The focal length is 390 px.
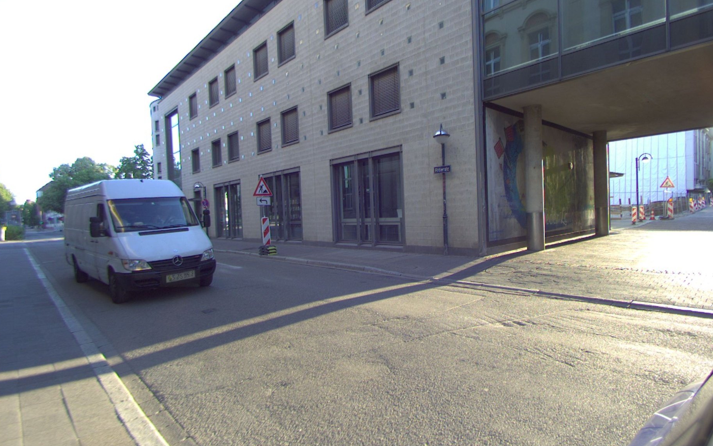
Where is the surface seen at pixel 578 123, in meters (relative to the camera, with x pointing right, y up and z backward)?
(8.57, 3.70, -14.88)

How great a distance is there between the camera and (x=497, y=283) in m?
7.69

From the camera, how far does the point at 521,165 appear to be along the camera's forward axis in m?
12.2

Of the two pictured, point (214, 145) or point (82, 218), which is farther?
point (214, 145)

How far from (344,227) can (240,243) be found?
7625 millimetres

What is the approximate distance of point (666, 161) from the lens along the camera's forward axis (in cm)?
6768

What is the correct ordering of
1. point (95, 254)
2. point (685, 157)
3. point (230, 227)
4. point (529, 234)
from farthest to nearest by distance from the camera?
point (685, 157) → point (230, 227) → point (529, 234) → point (95, 254)

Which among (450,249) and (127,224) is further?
(450,249)

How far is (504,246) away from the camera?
37.3ft

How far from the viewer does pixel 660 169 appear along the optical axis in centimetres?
6842

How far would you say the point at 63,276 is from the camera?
11939 mm

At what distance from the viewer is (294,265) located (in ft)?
39.2

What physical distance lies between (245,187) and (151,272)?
14.4 metres

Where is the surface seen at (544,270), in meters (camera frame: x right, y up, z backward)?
(4.11, -0.99, -8.40)

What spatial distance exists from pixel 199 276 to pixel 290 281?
198 cm

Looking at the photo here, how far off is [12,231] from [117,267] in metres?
44.2

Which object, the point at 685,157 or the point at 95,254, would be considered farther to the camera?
the point at 685,157

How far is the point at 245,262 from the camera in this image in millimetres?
12953

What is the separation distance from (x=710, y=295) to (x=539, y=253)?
4666 millimetres

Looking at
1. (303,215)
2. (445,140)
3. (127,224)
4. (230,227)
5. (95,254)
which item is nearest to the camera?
(127,224)

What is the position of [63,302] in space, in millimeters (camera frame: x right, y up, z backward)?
(-5842, -1519, -7726)

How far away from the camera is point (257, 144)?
1995 centimetres

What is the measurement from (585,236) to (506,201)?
5782mm
